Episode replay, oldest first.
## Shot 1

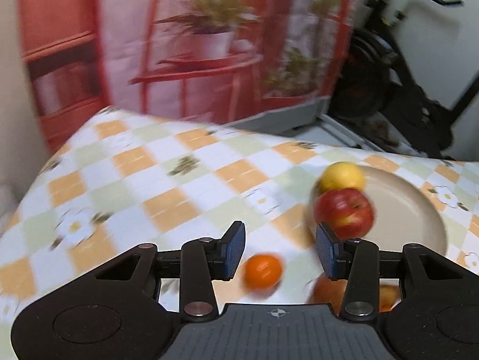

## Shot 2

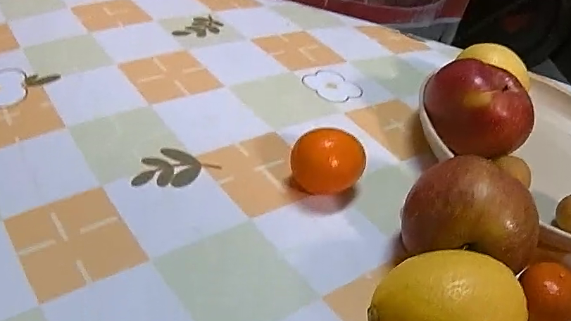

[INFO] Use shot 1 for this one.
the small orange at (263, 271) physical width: 1.5 inches
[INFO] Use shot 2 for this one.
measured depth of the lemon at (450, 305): 7.6 inches
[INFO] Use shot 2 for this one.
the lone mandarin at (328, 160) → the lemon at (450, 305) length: 4.3 inches
